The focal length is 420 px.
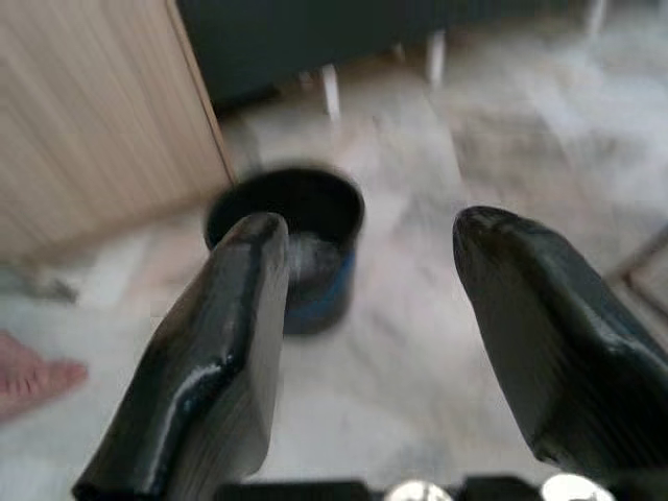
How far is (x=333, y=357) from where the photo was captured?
33.99 inches

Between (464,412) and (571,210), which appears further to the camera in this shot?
(571,210)

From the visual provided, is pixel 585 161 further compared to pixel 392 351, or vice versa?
pixel 585 161

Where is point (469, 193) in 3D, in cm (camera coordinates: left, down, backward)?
(-35.8, -13.2, -110.8)

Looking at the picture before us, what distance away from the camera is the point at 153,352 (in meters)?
0.061

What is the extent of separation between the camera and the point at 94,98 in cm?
81.7

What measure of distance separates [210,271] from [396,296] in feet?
2.924

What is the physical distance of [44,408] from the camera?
853mm

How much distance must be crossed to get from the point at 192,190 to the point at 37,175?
0.319m

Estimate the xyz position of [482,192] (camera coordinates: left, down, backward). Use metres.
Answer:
(-0.393, -0.135, -1.107)

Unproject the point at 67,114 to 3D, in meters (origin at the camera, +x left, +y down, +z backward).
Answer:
(0.515, -0.251, -0.817)

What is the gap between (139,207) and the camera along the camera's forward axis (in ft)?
3.348

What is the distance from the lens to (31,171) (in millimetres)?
866

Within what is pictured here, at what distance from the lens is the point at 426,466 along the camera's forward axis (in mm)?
727

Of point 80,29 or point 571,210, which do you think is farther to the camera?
point 571,210

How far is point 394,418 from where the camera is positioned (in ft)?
2.573

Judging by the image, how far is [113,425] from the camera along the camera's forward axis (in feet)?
0.202

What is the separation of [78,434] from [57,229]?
0.456 m

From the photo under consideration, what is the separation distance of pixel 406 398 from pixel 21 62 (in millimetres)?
915

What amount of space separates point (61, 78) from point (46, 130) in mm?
116

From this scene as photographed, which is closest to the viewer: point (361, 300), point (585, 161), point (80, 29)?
point (80, 29)

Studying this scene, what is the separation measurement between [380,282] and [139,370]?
91.3cm

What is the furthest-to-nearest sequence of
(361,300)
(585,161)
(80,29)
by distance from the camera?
(585,161) > (361,300) > (80,29)
